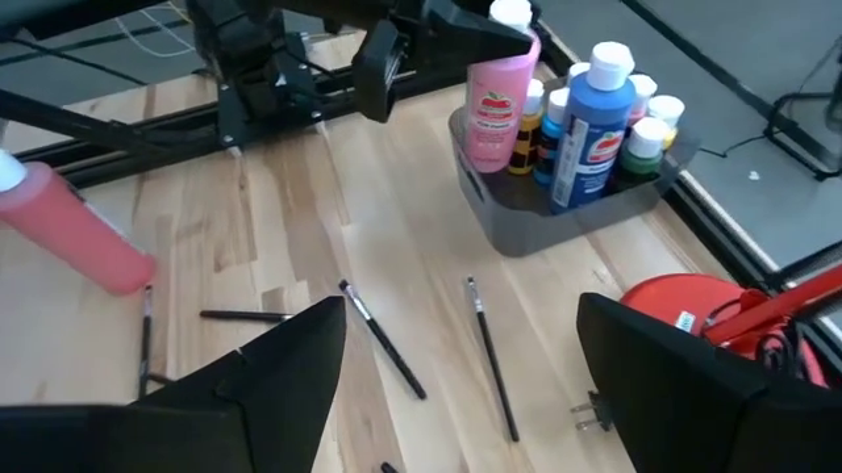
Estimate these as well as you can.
Operator: If the blue paint bottle near x=603, y=96 is handed over to where the pink bottle near x=45, y=210 sits, which way does it travel in the image, left or right?
1) left
2) right
Robot: 1)
Operator: To list the pink bottle near x=45, y=210 after the blue paint bottle near x=603, y=96 when naming things across the image from one edge to the other, which edge, right or left, do you begin at?
1) right
2) left
Robot: 1)
